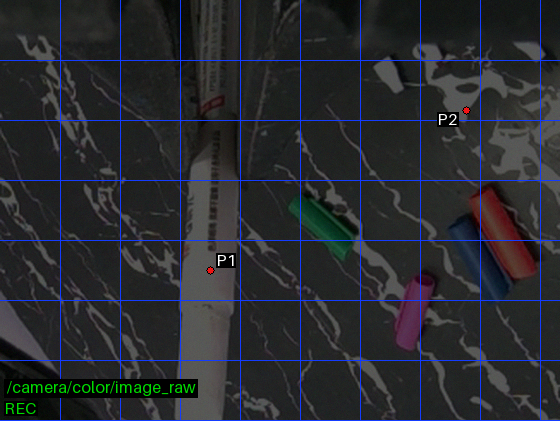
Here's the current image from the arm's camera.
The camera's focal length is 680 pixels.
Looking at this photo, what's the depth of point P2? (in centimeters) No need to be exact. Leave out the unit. 30
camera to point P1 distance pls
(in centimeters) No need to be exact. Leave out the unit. 12
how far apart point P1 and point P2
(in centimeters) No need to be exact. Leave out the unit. 21
